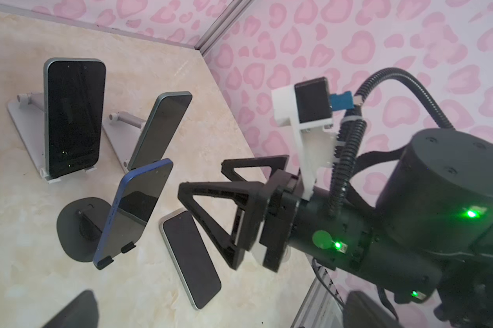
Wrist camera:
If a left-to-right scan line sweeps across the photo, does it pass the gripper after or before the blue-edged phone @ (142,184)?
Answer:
After.
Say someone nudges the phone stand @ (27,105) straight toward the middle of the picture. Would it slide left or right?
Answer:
Right.
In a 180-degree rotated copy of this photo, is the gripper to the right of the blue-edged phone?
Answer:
No.
